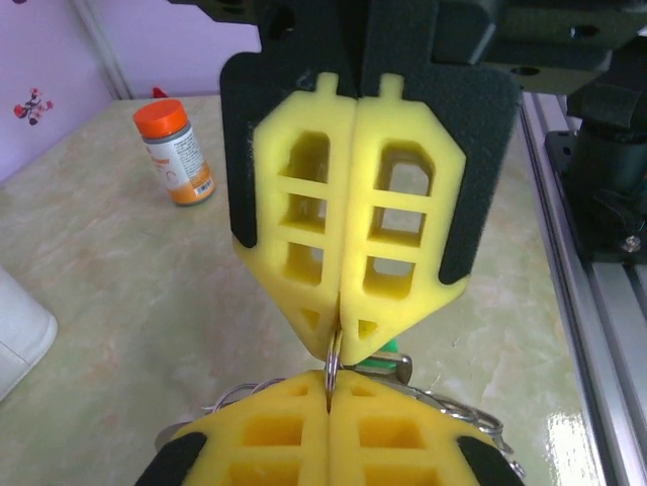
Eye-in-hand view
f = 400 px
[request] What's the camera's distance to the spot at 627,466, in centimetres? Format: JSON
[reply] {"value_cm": 22.1}
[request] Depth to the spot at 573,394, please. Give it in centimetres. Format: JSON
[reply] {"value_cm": 25.1}
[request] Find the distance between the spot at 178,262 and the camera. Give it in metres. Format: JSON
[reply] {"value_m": 0.396}
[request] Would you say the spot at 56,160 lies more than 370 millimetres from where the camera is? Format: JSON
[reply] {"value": true}
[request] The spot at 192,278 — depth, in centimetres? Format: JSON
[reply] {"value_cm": 37.7}
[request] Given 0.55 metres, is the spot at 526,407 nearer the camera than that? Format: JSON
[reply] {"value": true}
